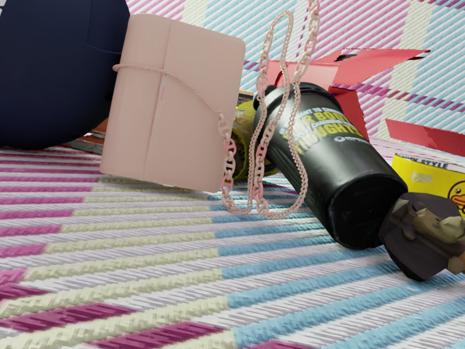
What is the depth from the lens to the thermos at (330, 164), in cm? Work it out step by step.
Edges: (267, 87), (381, 226)
Real span parallel to the image plane: about 17.2 cm
Span in the image = sqrt((381 - 267)^2 + (226 - 87)^2) = 180 px
Focal length: about 570 px
Distance = focal length * real span / span in the image = 570 * 17.2 / 180 = 54.5 cm
